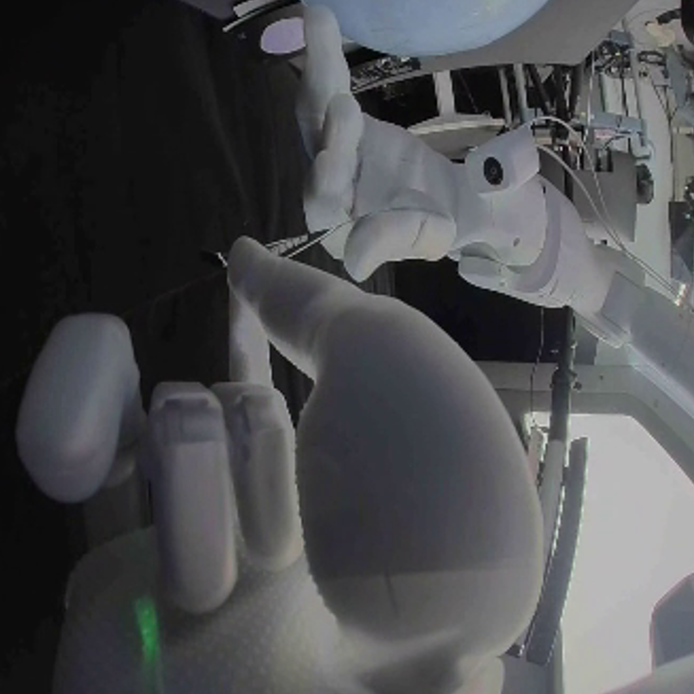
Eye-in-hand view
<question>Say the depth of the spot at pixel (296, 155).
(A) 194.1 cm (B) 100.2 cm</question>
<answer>(B) 100.2 cm</answer>
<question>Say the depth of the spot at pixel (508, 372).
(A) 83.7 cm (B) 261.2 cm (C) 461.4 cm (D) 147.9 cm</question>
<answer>(B) 261.2 cm</answer>
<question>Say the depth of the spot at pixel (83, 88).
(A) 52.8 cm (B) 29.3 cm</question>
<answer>(B) 29.3 cm</answer>
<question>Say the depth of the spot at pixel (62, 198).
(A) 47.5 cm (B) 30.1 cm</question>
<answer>(B) 30.1 cm</answer>
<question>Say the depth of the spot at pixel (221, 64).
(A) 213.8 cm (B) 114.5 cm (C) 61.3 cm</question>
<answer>(C) 61.3 cm</answer>
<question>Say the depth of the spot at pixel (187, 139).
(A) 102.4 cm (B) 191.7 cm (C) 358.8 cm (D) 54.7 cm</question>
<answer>(D) 54.7 cm</answer>
